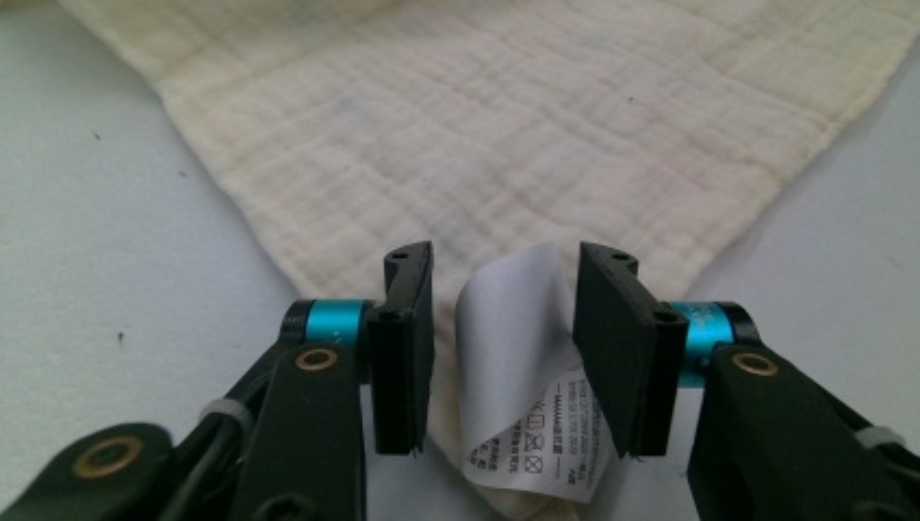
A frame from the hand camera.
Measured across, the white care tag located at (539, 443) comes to 2.3 centimetres.
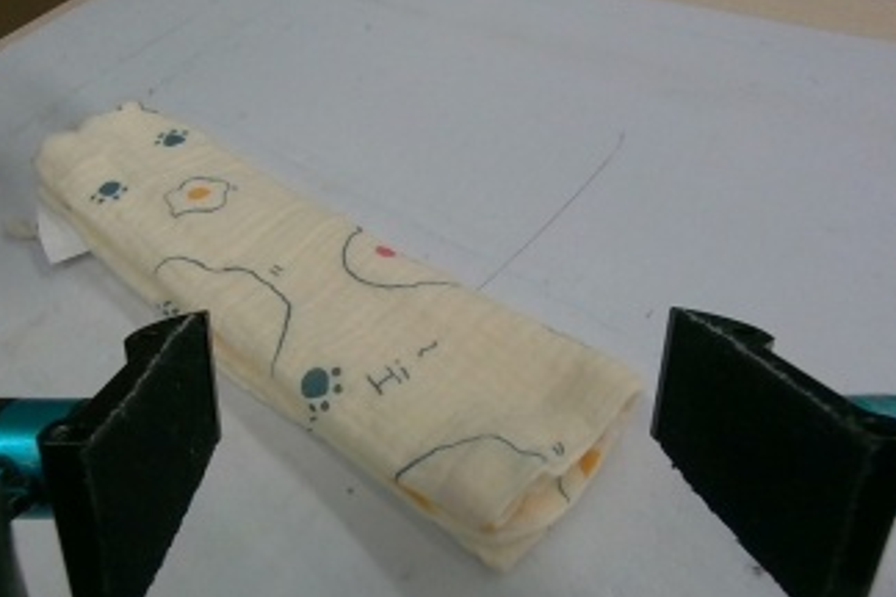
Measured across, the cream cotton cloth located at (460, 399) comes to 7.4 centimetres.
